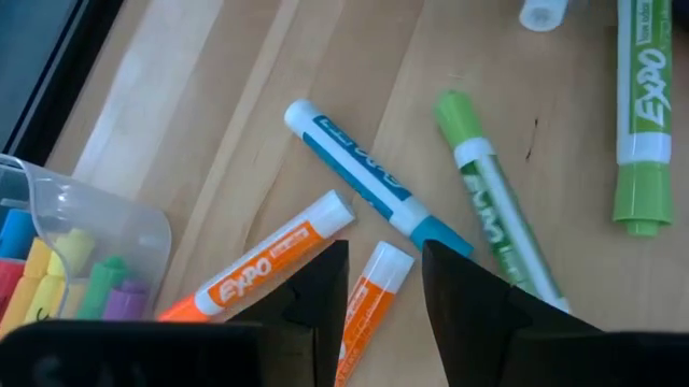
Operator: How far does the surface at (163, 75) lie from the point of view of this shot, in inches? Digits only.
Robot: 10
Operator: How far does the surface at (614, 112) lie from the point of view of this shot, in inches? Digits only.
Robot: 6
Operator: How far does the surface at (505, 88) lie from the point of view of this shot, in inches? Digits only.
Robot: 7
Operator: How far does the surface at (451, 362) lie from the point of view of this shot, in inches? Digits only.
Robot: 3
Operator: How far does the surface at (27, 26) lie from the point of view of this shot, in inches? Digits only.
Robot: 11
